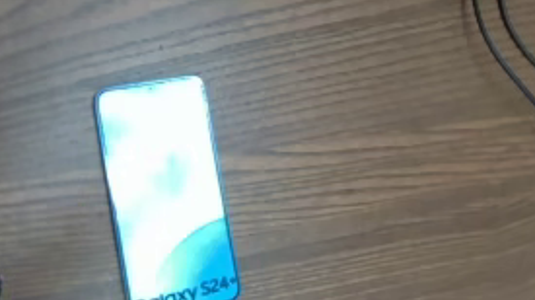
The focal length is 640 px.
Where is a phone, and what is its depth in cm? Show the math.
Position in the image: (154, 129)
Opposite edges: (112, 210), (223, 190)
Apparent size = sqrt((223 - 112)**2 + (210 - 190)**2) = 113 px
Physical size ~ 7.5 cm
Depth = focal length * physical size / apparent size = 640 * 7.5 / 113 = 42.5 cm
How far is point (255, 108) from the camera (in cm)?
47.2
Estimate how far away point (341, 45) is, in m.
0.510
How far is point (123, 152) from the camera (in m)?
0.422
